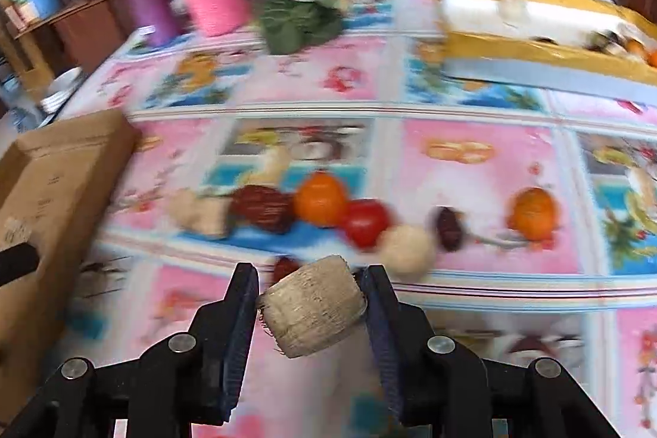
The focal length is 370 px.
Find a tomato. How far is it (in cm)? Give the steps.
Position in the image: (366, 220)
Edge pixels: (349, 241), (379, 201)
Span in the image = √((379 - 349)² + (241 - 201)²) = 50 px
Physical span ≈ 2.8 cm
Depth = focal length · physical span / span in the image = 370 · 2.8 / 50 = 20.7 cm
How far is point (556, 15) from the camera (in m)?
0.34
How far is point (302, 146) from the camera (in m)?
0.28
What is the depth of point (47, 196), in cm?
30.8
